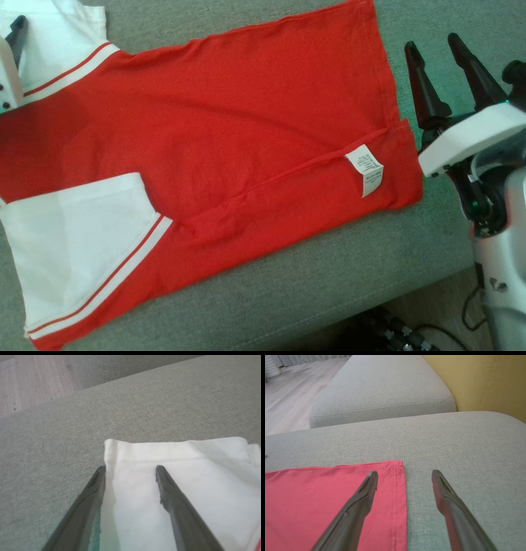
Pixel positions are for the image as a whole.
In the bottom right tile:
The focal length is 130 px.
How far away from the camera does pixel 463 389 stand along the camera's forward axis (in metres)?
0.46

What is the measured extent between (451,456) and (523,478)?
0.11m

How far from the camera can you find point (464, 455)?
22.1 centimetres

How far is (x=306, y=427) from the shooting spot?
43.28 inches

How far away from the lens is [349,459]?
9.29 inches

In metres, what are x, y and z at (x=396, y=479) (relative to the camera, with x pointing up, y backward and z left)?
(-0.039, -0.193, -0.001)

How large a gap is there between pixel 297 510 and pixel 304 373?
2948 mm

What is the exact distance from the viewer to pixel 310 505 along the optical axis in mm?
179

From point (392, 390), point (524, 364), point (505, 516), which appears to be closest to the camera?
point (505, 516)

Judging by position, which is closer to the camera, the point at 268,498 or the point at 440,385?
the point at 268,498

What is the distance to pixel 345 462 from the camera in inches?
9.09

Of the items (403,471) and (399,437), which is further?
(399,437)

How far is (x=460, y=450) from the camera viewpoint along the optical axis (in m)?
0.23

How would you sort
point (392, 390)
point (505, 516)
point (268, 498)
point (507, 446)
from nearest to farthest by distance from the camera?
1. point (505, 516)
2. point (268, 498)
3. point (507, 446)
4. point (392, 390)

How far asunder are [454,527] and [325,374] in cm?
266.1

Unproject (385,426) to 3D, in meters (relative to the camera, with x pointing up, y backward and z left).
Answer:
(0.060, -0.316, 0.021)

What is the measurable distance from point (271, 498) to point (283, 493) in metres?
0.02

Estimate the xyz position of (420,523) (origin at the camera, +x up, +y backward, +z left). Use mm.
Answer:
(-83, -151, -29)

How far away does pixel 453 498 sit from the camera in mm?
75

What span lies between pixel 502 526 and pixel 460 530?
132 millimetres

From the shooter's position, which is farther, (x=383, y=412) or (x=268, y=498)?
(x=383, y=412)

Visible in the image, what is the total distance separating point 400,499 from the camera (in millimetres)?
172

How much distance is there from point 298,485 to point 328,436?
13.3 centimetres
